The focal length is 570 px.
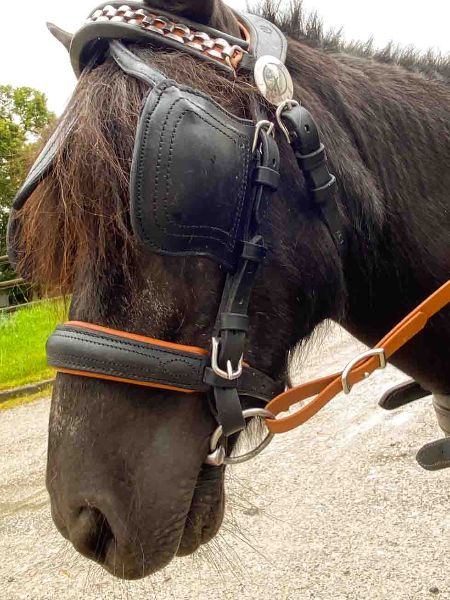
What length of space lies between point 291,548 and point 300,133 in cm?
253

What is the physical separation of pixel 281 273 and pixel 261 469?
3.07 meters

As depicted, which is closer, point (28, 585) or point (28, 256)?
point (28, 256)

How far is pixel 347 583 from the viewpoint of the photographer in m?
2.70

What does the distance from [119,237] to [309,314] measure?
1.48ft

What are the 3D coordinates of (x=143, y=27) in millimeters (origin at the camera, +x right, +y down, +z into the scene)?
(-175, -585, 1201)

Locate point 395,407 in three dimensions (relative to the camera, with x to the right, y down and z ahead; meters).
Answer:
(0.55, 0.35, 1.82)

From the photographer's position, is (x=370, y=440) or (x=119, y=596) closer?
(x=119, y=596)

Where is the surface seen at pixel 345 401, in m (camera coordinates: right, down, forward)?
(1.11, 0.93, 5.20)

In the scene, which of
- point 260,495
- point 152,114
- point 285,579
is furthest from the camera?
point 260,495

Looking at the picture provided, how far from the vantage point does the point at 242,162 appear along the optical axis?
1.14 m

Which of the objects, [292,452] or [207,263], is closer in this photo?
[207,263]

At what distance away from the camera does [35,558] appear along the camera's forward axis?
330 centimetres

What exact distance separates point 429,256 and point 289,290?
379 mm

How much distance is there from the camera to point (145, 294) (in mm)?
1158

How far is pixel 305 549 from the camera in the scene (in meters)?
3.02

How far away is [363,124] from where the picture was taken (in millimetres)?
1344

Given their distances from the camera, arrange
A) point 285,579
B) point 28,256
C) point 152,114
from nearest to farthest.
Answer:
point 152,114, point 28,256, point 285,579

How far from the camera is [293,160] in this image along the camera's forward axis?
1200 mm

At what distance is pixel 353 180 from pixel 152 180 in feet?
1.52

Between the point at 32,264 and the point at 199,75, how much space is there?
2.06 feet

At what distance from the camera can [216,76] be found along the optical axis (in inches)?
46.8

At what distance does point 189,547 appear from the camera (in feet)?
4.35
